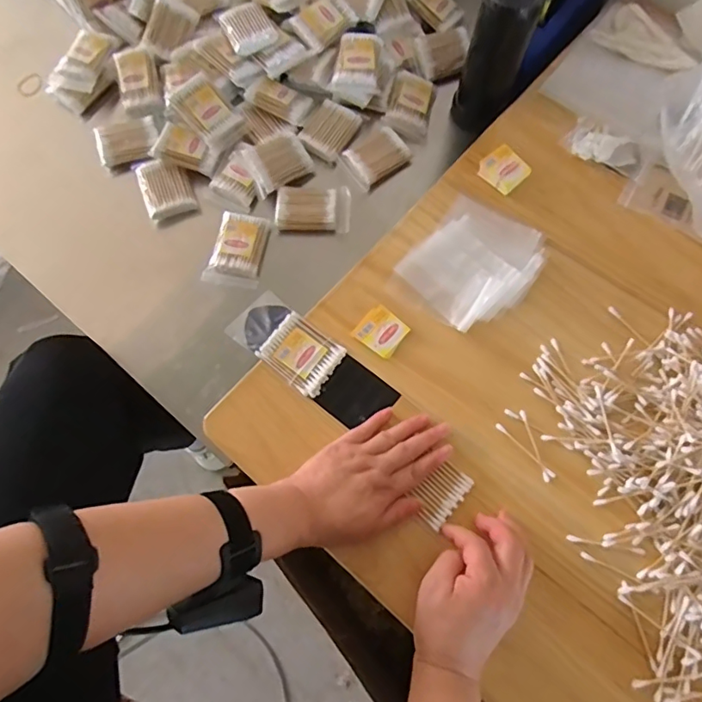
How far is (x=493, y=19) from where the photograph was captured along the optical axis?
0.57 metres

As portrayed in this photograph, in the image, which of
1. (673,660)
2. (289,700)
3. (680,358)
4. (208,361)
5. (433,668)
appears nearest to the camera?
(433,668)

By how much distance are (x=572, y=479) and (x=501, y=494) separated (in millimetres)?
70

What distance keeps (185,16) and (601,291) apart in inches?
24.99

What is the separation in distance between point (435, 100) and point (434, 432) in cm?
47.2

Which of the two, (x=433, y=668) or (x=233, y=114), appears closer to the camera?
(x=433, y=668)

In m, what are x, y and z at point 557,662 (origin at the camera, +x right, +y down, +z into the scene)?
(0.188, 0.284, 0.483)

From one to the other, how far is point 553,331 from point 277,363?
0.29m

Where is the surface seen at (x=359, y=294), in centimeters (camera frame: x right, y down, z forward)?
(0.9, -6.2, 58.0)

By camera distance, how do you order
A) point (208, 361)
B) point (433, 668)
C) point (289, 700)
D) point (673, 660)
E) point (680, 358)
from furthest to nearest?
point (289, 700)
point (208, 361)
point (680, 358)
point (673, 660)
point (433, 668)

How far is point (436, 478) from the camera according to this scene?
505 mm

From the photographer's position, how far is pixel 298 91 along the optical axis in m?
0.70

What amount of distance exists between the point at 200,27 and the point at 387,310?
19.12 inches

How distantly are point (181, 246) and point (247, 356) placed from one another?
171 mm

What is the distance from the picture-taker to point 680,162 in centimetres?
45.7

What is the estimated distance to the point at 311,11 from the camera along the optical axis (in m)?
0.69

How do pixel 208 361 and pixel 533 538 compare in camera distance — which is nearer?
pixel 533 538

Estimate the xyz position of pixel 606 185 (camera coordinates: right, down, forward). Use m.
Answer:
(0.295, -0.191, 0.611)

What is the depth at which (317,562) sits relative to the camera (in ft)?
2.73

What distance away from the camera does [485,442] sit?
1.713ft

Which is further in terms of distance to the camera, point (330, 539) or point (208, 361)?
point (208, 361)

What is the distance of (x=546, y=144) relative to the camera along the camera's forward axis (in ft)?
2.04

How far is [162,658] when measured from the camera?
89.7 cm
